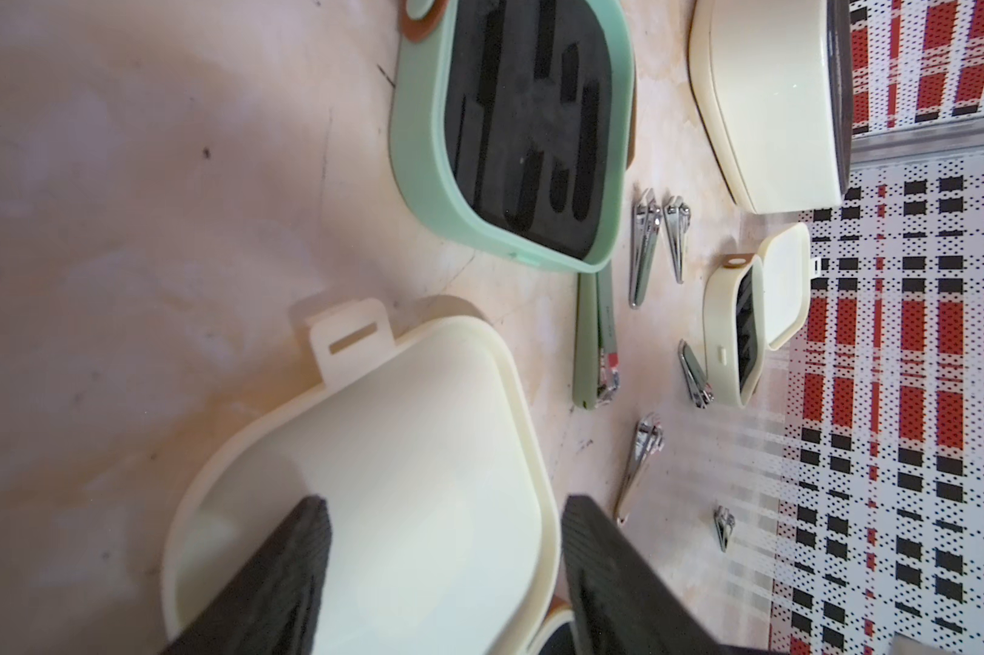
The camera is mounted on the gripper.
how far is the hand from the mint case near (509,85) at the finger tips
No need to be exact.
around 119 mm

